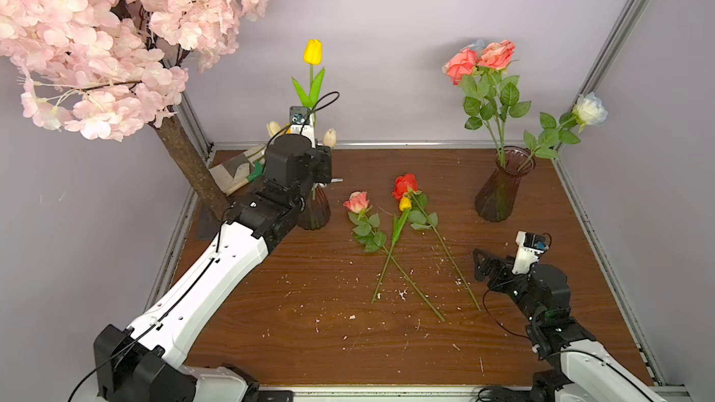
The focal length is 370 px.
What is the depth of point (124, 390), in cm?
43.3
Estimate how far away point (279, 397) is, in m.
0.77
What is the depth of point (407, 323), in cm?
86.3
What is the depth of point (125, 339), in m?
0.41
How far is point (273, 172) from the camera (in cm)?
54.2
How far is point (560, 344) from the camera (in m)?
0.60
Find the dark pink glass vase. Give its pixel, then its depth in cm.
(495, 200), 101.7 cm
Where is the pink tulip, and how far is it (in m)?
(389, 254), 0.969 m
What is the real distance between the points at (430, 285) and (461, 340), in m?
0.14
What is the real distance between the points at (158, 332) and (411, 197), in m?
0.77
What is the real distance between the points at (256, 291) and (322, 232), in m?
0.23
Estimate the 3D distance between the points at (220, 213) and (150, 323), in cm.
61.4
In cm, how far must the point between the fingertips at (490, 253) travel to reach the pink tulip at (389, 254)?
25.4
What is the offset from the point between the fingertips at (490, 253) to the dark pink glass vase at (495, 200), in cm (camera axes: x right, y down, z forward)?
6.7, -11.4, 15.2
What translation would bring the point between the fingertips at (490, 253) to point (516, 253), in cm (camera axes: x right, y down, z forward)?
1.9, -2.0, -9.8
